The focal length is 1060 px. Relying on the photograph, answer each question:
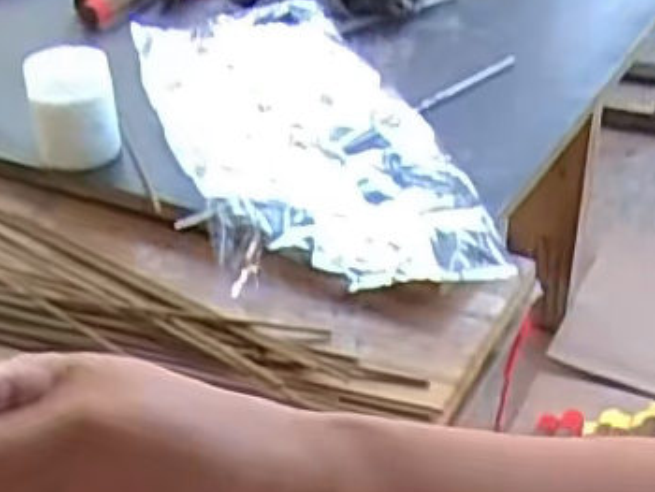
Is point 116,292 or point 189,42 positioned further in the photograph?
point 189,42

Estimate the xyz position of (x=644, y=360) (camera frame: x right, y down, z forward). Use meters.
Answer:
(0.355, 0.128, 1.174)

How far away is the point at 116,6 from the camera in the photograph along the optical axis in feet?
3.12

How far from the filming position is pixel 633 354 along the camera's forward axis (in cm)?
117.8

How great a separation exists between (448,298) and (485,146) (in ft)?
0.55

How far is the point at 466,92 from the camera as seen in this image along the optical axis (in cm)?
79.6

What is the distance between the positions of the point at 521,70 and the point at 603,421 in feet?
1.27

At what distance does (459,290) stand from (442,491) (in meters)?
0.34

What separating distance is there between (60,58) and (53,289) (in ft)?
0.57

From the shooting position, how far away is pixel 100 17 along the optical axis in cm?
92.7

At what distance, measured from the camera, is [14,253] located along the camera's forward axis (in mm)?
660

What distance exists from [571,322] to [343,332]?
0.66 metres

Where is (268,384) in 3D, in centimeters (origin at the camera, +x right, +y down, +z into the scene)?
(-3.1, 7.2, 54.9)

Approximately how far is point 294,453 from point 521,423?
2.958ft

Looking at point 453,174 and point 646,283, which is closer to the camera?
point 453,174

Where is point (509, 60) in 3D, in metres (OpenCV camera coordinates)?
(0.142, -0.144, 0.832)

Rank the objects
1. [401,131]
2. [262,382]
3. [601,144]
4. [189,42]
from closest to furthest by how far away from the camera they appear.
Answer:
[262,382], [401,131], [189,42], [601,144]

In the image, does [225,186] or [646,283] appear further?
[646,283]

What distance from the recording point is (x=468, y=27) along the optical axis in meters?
0.90

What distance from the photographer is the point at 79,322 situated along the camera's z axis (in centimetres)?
59.3

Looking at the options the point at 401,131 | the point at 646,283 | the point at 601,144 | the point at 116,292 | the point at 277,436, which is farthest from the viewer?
the point at 601,144

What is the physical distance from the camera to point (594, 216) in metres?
1.47

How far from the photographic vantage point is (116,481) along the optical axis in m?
0.23
